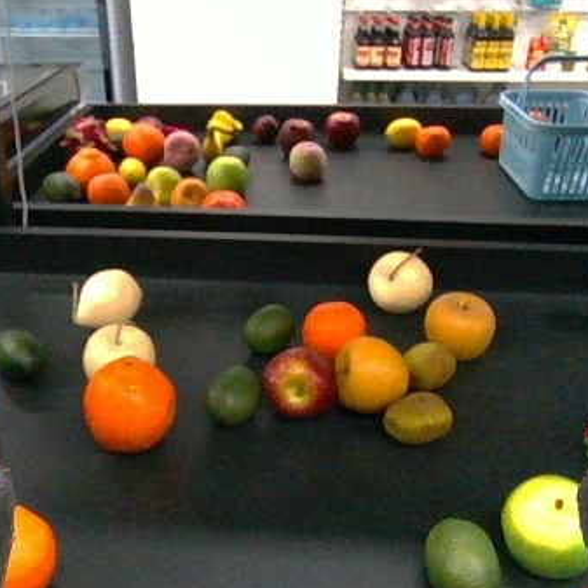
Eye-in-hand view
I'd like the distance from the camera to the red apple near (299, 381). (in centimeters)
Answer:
The depth is 76.6 centimeters.
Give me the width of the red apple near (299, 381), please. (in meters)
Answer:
Approximately 0.080 meters.
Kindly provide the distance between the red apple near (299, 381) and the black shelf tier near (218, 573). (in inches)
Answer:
Approximately 9.4 inches.
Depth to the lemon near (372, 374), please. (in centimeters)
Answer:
77.2 centimeters or so.
